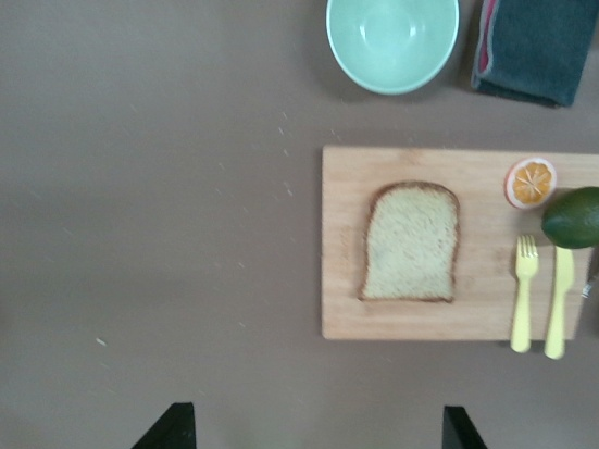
To place the yellow fork at pixel (527, 256) at the cutting board at pixel (353, 173), which direction across the image would it travel, left or right? Answer: Left.
Looking at the picture, would you say the yellow fork at pixel (527, 256) is left or right of the blue bowl at pixel (389, 44)? Answer: Right.
Starting at the yellow fork at pixel (527, 256) in the picture, would you move down or up to reach the cutting board at pixel (353, 173)? Answer: Up.
The blue bowl at pixel (389, 44) stays where it is. Does the cutting board at pixel (353, 173) need to move up or down in the image to get there? Answer: Up.
